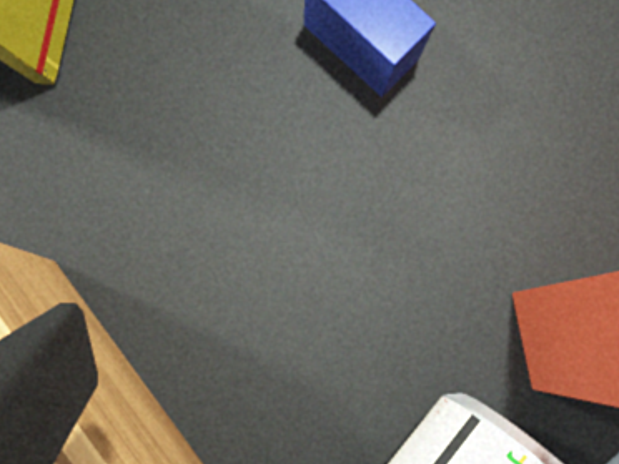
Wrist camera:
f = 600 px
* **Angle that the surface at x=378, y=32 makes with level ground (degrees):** 0
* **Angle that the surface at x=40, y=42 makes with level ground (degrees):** 74
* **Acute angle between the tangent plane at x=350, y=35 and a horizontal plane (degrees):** 89
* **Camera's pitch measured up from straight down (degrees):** 10
